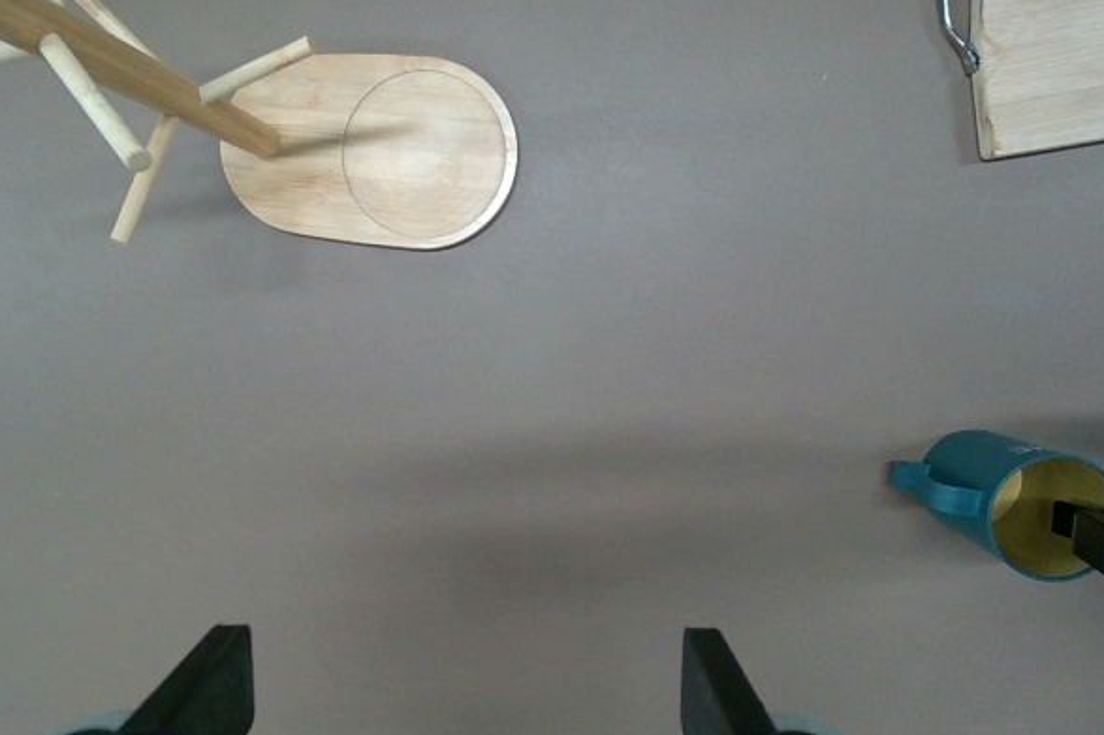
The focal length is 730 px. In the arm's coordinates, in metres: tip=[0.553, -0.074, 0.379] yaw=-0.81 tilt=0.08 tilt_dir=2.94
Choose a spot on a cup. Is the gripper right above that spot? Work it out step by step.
Cup: pixel (988, 484)
Where the gripper would land: (534, 381)
Error right in the picture ≈ 0.284 m
Error up in the picture ≈ -0.055 m
Picture right, in the arm's axes = (cos(yaw), sin(yaw)) = (cos(-0.81), sin(-0.81)) = (0.689, -0.724)
Picture up, in the arm's axes = (-sin(yaw), cos(yaw)) = (0.724, 0.689)
Move = error right × picture right + error up × picture up = 0.284 × (0.689, -0.724) + (-0.055) × (0.724, 0.689) = (0.156, -0.244) m
New position = tip + move = (0.553, -0.074) + (0.156, -0.244) = (0.709, -0.318) m
Length of the move = √(0.156² + (-0.244)²) = 0.290 m
Lined up (within 0.02 m)? 0.290 ≥ 0.02, so no
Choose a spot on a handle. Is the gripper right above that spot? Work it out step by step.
Handle: pixel (913, 478)
Where the gripper would land: (534, 381)
Error right in the picture ≈ 0.261 m
Error up in the picture ≈ -0.065 m
Picture right, in the arm's axes = (cos(yaw), sin(yaw)) = (cos(-0.81), sin(-0.81)) = (0.689, -0.724)
Picture up, in the arm's axes = (-sin(yaw), cos(yaw)) = (0.724, 0.689)
Move = error right × picture right + error up × picture up = 0.261 × (0.689, -0.724) + (-0.065) × (0.724, 0.689) = (0.133, -0.234) m
New position = tip + move = (0.553, -0.074) + (0.133, -0.234) = (0.686, -0.308) m
Length of the move = √(0.133² + (-0.234)²) = 0.269 m
Lined up (within 0.02 m)? 0.269 ≥ 0.02, so no
